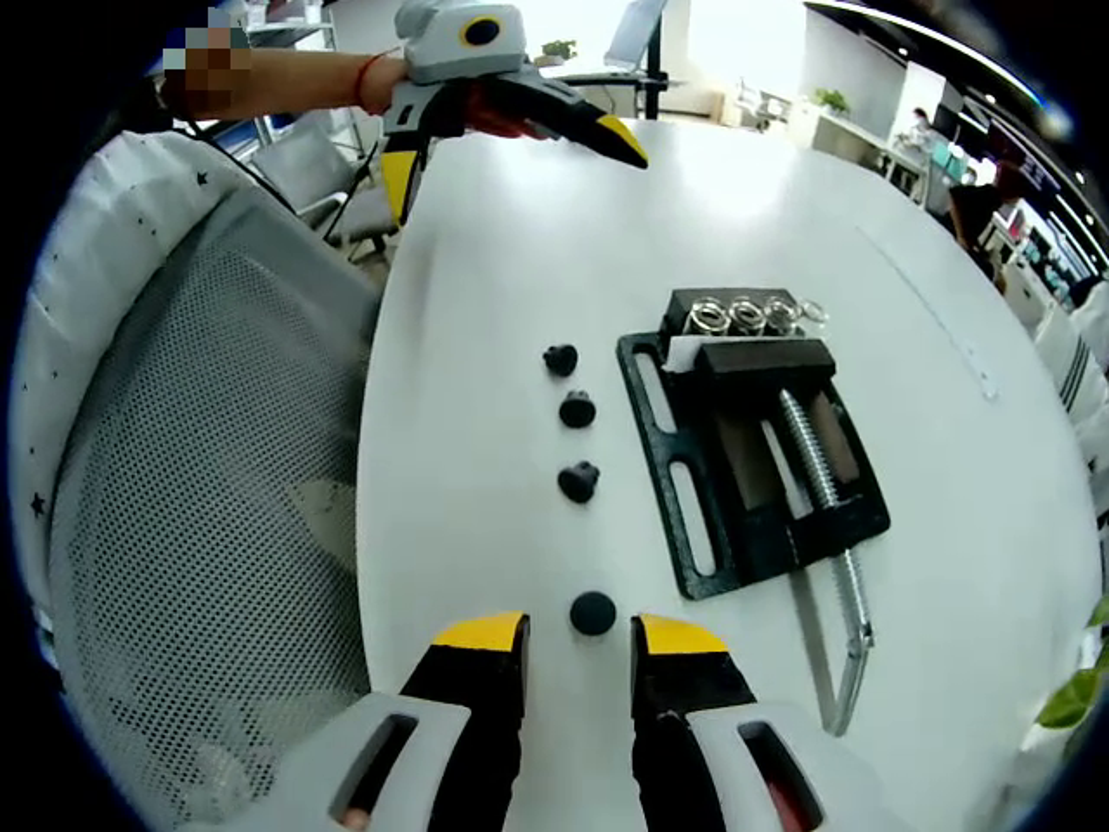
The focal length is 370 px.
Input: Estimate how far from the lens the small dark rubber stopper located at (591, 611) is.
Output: 5.4 in
